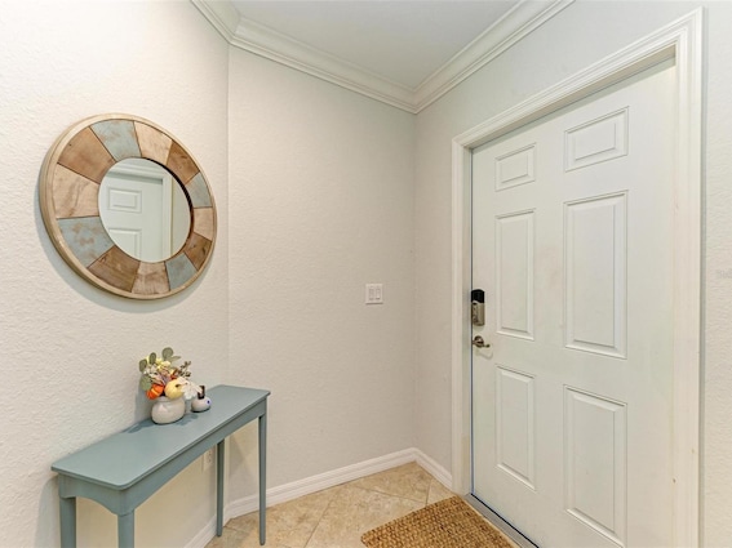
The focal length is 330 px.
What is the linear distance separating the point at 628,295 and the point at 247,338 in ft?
5.21

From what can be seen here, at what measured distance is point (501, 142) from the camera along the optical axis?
1.68m

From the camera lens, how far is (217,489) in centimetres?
147

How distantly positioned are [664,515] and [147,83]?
231 centimetres

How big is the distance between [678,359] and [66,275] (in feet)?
5.99

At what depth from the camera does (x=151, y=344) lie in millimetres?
1153

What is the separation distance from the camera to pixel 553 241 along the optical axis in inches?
57.0

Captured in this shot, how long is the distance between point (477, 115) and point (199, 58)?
4.41 feet

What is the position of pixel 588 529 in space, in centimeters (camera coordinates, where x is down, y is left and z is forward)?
(100, -86, 133)

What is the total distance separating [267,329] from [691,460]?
161 centimetres

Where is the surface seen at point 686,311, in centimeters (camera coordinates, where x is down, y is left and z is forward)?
(11, -94, 102)

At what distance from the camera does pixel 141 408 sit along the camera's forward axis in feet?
3.63

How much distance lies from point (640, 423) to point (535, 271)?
656mm

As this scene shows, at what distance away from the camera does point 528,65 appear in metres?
1.48

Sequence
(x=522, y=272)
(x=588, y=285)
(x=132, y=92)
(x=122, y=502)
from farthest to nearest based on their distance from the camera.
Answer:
1. (x=522, y=272)
2. (x=588, y=285)
3. (x=132, y=92)
4. (x=122, y=502)

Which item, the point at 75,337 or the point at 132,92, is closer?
the point at 75,337

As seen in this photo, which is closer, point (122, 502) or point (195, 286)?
point (122, 502)

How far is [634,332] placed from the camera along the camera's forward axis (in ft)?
3.95

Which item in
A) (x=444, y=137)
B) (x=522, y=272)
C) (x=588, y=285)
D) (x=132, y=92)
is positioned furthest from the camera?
(x=444, y=137)

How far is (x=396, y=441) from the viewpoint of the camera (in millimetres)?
2096

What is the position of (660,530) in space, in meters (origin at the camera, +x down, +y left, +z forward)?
(0.85, -0.97, 1.15)

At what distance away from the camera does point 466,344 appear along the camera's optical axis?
1.84 m
